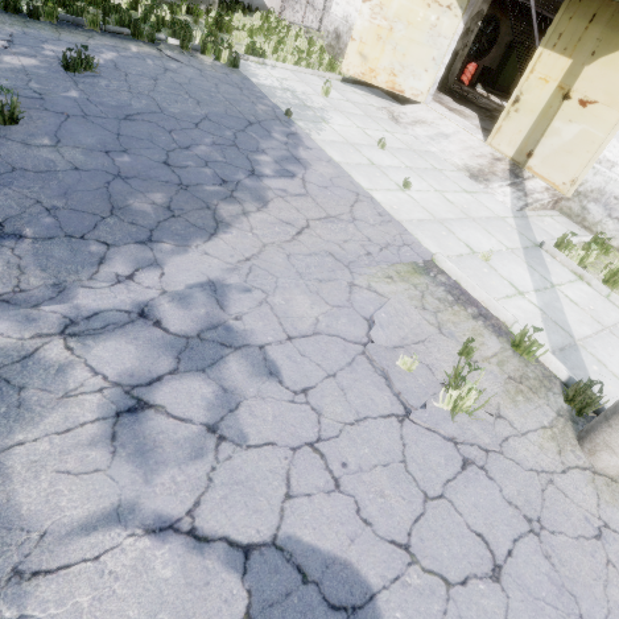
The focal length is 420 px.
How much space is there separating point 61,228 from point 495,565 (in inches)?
190

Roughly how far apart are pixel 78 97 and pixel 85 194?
2.94 metres

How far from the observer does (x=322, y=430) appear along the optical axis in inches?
140

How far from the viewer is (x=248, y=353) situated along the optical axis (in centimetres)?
391

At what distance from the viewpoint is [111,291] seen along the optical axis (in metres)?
3.98

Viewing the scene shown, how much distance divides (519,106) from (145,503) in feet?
38.6

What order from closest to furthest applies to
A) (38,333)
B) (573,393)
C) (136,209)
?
(38,333) → (573,393) → (136,209)

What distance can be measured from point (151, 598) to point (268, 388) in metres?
1.57

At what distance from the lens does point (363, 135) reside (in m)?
9.71

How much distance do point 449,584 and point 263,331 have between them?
2440mm

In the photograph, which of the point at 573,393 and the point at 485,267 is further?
the point at 485,267

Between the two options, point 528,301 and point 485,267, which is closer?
point 528,301

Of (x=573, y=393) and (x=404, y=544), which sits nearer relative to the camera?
(x=404, y=544)

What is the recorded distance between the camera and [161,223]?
194 inches

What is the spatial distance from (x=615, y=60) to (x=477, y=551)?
33.9 ft

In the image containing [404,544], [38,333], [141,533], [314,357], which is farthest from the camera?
[314,357]

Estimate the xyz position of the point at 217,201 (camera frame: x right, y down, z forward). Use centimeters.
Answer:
(-122, -147, 562)

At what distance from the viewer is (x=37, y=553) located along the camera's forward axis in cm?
251

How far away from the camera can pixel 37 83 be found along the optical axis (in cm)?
659

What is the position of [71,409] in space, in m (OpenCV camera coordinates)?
(-1.62, 0.67, 3.11)

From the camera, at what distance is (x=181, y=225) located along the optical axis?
16.4 feet

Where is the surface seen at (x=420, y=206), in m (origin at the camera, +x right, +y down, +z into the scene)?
(2.07, -1.93, 7.55)

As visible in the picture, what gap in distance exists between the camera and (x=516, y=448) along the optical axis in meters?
4.00
